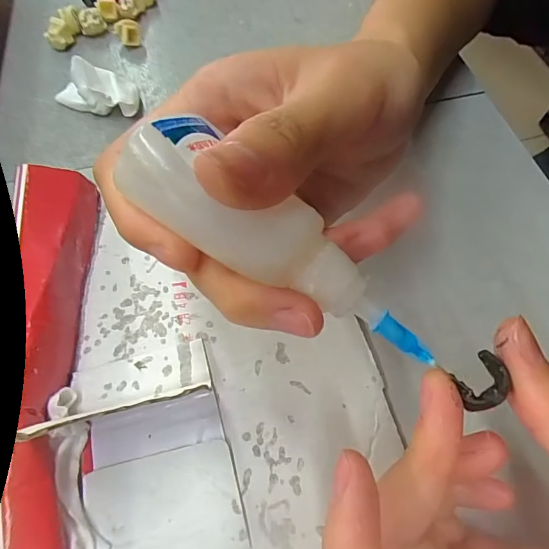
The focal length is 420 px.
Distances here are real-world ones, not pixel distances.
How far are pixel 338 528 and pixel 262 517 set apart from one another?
0.218ft

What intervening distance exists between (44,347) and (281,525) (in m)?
0.104

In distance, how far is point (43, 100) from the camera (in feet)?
0.801

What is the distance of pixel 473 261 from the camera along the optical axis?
0.653 ft

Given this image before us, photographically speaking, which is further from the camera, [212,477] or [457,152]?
[457,152]

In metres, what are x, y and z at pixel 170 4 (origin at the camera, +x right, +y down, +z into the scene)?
(-0.070, -0.183, 0.286)

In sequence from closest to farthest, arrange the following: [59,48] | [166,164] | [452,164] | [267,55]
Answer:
1. [166,164]
2. [267,55]
3. [452,164]
4. [59,48]

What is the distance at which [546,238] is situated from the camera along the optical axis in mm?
205

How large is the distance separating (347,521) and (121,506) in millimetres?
91

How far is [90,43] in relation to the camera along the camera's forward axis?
0.267 m

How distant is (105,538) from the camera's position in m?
0.139

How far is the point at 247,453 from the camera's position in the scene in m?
0.157

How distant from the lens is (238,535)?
0.464 ft

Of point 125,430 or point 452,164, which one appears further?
point 452,164

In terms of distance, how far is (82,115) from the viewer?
0.236 m

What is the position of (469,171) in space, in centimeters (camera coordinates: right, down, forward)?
(10.3, -5.4, 22.3)

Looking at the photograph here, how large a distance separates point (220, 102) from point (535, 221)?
0.171 m

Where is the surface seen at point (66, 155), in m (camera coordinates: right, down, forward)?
(-0.111, -0.063, 0.226)

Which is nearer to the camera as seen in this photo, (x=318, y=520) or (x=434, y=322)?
(x=318, y=520)

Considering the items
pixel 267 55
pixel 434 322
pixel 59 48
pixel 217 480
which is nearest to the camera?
pixel 267 55

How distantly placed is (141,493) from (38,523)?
32 millimetres

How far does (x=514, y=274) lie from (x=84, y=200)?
0.661 ft

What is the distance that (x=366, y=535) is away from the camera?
0.090 meters
